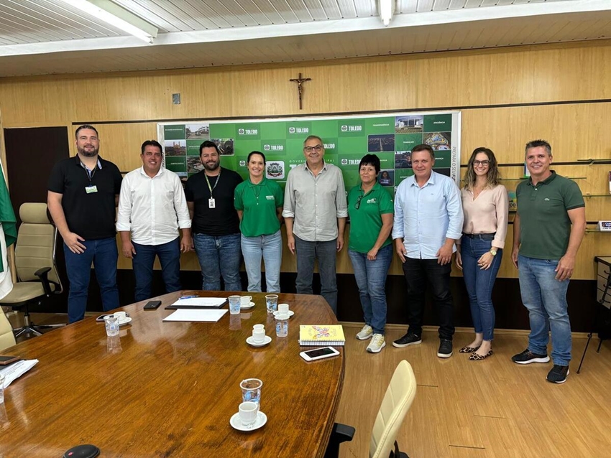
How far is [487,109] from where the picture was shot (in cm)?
368

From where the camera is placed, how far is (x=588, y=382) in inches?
113

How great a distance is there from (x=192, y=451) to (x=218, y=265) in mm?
2863

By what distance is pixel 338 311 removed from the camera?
4.10 meters

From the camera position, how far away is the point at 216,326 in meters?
2.00

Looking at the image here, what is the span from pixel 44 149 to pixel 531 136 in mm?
4924

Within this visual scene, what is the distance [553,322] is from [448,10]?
241 centimetres

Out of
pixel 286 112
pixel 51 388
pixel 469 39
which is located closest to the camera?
pixel 51 388

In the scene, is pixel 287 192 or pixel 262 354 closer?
pixel 262 354

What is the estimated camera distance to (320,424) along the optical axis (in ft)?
3.89

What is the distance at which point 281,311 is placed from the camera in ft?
6.71

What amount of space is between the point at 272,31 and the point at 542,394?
333cm

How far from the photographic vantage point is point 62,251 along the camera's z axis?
4484 millimetres

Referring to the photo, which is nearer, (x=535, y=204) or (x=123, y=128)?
(x=535, y=204)

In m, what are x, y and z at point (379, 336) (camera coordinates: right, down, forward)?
(0.65, 0.94, 3.53)

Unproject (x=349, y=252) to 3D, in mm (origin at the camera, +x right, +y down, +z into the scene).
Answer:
(401, 212, 3674)

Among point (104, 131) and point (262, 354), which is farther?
point (104, 131)

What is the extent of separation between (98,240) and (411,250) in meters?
2.68

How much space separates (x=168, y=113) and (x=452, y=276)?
130 inches

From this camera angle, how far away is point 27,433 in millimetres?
1166

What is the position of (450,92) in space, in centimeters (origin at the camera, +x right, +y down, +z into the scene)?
(133, -125, 373)

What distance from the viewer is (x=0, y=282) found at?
270cm

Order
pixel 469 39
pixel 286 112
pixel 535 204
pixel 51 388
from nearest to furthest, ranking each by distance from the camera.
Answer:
pixel 51 388 < pixel 535 204 < pixel 469 39 < pixel 286 112
